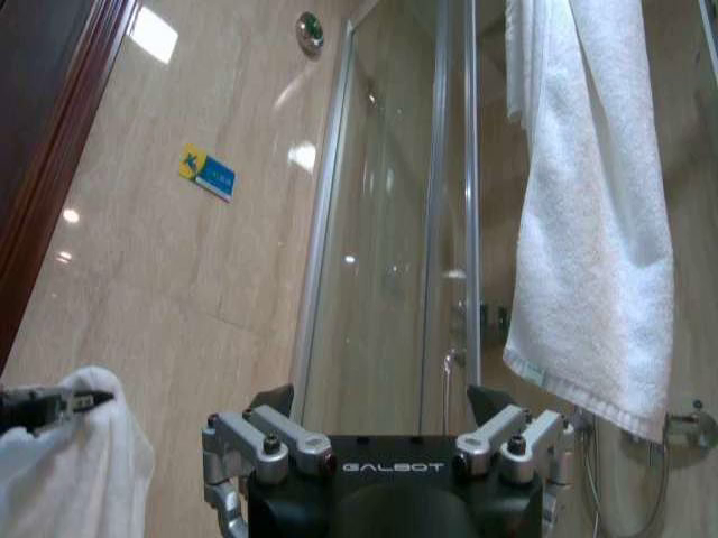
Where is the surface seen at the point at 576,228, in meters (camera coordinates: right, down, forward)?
(0.278, -0.047, 0.476)

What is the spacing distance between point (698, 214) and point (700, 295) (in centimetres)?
19.1

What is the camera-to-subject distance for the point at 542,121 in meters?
0.545

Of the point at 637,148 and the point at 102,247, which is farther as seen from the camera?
the point at 102,247

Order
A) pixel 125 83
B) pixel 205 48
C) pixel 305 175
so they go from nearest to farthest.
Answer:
pixel 125 83, pixel 205 48, pixel 305 175

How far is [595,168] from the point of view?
1.668 ft

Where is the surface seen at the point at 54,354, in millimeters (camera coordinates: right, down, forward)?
(-520, 100, 614)

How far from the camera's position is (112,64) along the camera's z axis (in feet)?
2.416

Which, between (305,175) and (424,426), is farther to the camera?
(305,175)

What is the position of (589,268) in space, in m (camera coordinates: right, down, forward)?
(0.286, -0.007, 0.459)

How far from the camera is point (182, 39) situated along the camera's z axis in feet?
2.755

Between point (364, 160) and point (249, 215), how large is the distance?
372 millimetres

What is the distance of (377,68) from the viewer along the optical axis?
3.809 feet

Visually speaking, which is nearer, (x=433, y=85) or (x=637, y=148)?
(x=637, y=148)

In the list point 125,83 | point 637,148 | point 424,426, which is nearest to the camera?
point 637,148

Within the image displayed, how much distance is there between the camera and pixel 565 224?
0.483 metres

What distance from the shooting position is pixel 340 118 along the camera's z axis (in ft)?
3.599

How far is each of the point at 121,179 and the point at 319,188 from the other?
1.569 feet

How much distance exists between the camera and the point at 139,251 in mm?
721

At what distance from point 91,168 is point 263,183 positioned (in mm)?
356

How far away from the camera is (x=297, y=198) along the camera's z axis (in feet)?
3.266

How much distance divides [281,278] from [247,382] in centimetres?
20.9

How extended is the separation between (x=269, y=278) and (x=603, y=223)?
2.268 feet
